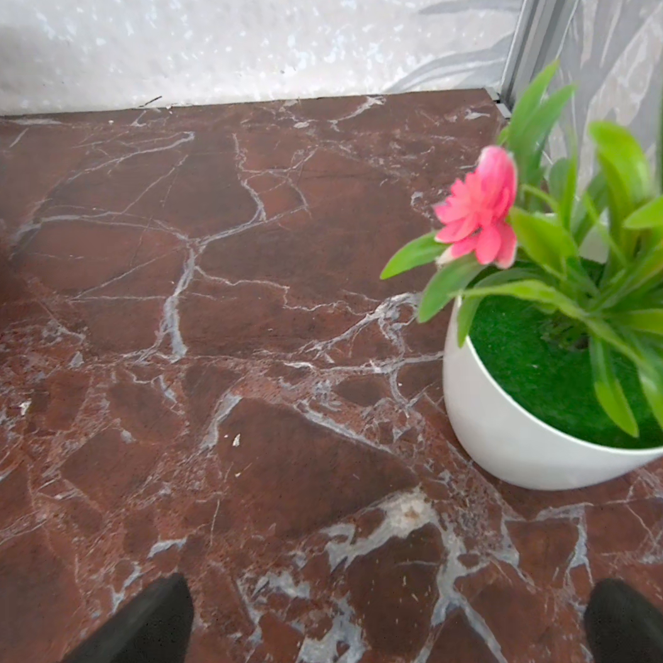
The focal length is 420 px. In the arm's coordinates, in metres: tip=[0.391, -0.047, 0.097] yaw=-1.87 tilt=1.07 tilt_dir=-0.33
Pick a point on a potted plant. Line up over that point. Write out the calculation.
Potted plant: at (602, 355)
Spot straight below the gripper: (370, 629)
Error right in the picture ≈ 0.061 m
Error up in the picture ≈ 0.059 m
Picture right, in the arm's axes = (cos(yaw), sin(yaw)) = (cos(-1.87), sin(-1.87)) = (-0.295, -0.956)
Picture up, in the arm's axes = (-sin(yaw), cos(yaw)) = (0.956, -0.295)
Move = error right × picture right + error up × picture up = 0.061 × (-0.295, -0.956) + 0.059 × (0.956, -0.295) = (0.038, -0.076) m
New position = tip + move = (0.391, -0.047) + (0.038, -0.076) = (0.429, -0.123) m
Distance to move = √(0.038² + (-0.076)²) = 0.085 m
Already lined up (within 0.02 m)? 0.085 ≥ 0.02, so no
